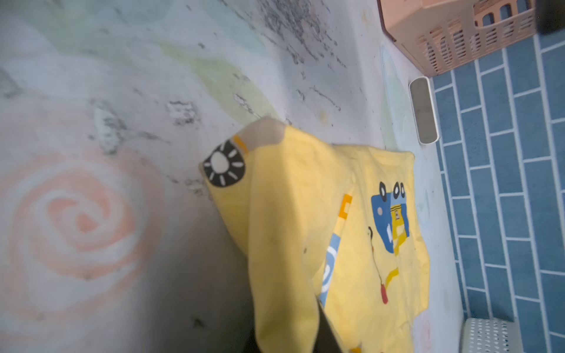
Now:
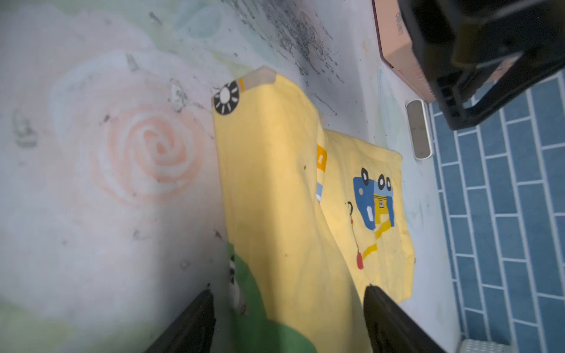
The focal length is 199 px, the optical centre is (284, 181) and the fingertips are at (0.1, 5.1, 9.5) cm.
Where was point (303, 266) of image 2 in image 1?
out of view
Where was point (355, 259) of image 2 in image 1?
[380, 294]
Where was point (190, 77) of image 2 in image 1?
[128, 91]
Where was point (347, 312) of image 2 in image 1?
out of view
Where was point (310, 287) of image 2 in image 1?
out of view
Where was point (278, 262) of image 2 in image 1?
out of view
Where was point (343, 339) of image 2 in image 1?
out of view
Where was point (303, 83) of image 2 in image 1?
[299, 75]
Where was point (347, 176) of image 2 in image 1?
[366, 198]
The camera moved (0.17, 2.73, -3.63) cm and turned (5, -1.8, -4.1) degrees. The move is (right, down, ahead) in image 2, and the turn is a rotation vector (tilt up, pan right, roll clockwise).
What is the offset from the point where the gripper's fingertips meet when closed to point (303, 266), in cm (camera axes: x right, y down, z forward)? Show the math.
In image 1: out of view, so can't triangulate
Estimated depth ≈ 8.0 cm
Right of the camera ≈ 0.8 cm
Down from the camera ≈ 3.2 cm
Offset = (right, down, depth) - fingertips = (0.8, 3.2, 8.0) - (0.1, 5.1, 9.5) = (0.7, -1.9, -1.5) cm
Between the fingers? no
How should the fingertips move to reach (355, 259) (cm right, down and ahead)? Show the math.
In image 1: (380, 294)
Lens distortion: small
With the camera's turn undone = (380, 294) rotated by (-5, 1.8, 4.1) degrees = (384, 328)
Parallax in y = 328 - 259 = 69 px
Pixels from centre = 328 - 181 = 147 px
Depth = (focal length * move down - pixels from centre * move ahead) / parallax = (199 * 2.73 - 147 * (-3.63)) / 69 = (543.27 - (-533.61)) / 69 = 1076.88 / 69 = 15.6 cm
Right of the camera ≈ 5.6 cm
Down from the camera ≈ 5.7 cm
Offset = (right, down, depth) - fingertips = (5.6, 5.7, 15.6) - (0.1, 5.1, 9.5) = (5.5, 0.6, 6.1) cm
Between the fingers? no
